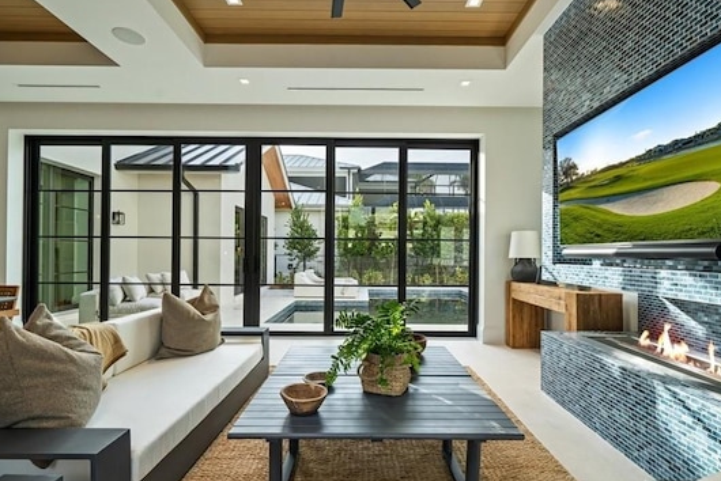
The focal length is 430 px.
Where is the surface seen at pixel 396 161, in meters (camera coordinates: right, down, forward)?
(0.48, -1.04, 5.73)

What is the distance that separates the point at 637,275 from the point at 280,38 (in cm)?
364

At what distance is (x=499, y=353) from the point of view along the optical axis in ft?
15.6

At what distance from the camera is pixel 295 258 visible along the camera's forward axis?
573 centimetres

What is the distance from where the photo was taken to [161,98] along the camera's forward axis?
205 inches

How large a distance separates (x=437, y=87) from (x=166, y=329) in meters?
3.50

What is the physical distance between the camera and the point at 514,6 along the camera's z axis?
368 cm

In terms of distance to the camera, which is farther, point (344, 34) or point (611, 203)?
point (344, 34)

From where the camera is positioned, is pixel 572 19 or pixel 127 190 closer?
pixel 572 19

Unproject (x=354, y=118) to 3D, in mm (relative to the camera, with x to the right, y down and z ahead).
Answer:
(-73, -1501, 5402)

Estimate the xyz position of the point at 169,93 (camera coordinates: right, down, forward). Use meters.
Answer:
(-2.16, -1.67, 5.00)

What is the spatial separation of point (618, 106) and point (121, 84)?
4754 mm

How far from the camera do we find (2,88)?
16.4ft

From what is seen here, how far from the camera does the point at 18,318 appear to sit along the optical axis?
5534mm

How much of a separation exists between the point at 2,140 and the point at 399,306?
586 cm

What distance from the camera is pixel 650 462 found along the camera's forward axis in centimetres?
212

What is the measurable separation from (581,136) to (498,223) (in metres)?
2.23

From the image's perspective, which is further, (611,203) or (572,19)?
(572,19)

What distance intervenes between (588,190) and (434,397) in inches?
76.2

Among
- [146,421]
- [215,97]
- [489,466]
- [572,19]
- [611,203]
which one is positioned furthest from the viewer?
[215,97]

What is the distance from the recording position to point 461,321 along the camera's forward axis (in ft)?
18.6

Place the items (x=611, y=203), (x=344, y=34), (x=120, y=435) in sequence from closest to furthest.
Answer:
(x=120, y=435), (x=611, y=203), (x=344, y=34)

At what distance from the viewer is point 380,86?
4625mm
